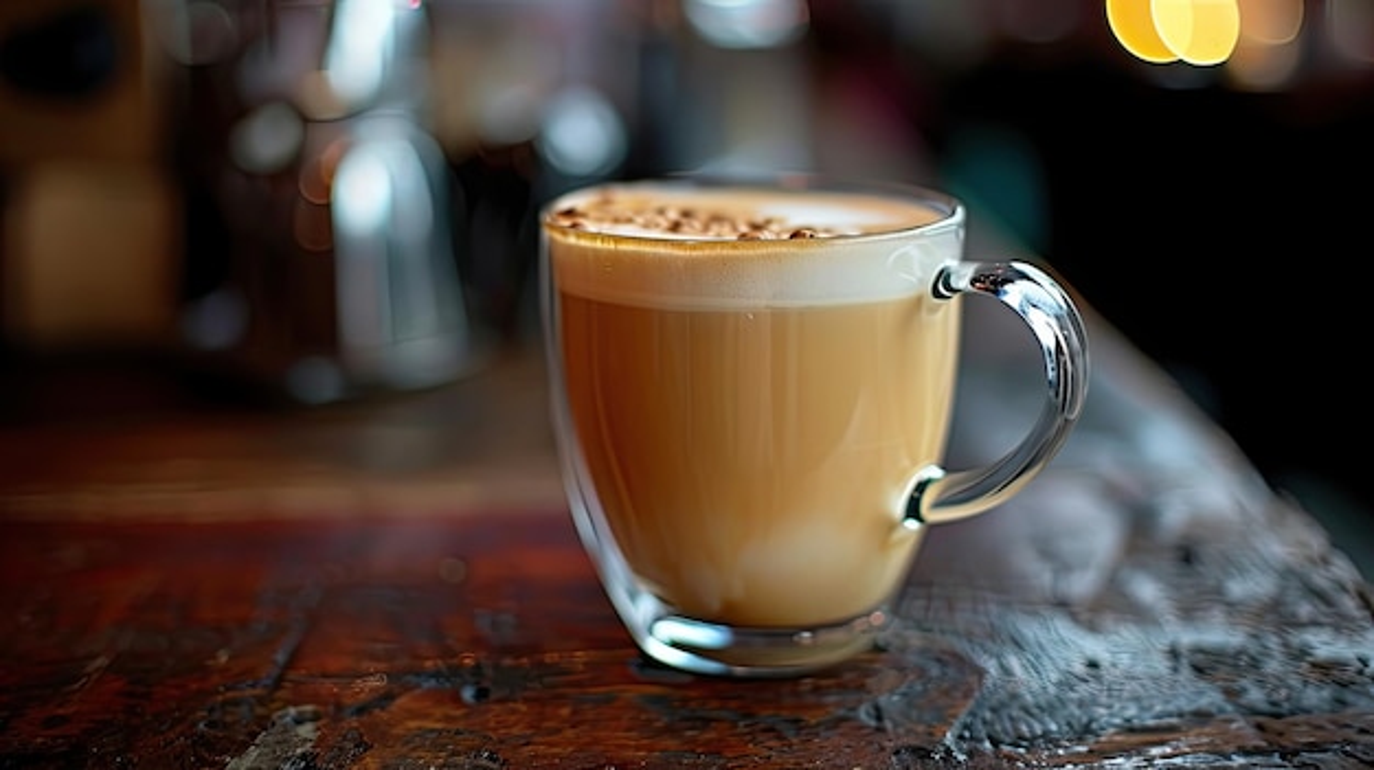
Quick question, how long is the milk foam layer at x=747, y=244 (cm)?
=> 8.2 cm
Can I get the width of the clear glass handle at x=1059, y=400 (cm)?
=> 3.8 cm
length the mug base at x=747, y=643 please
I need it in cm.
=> 5.1 cm
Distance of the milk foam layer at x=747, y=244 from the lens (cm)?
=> 44.6 cm
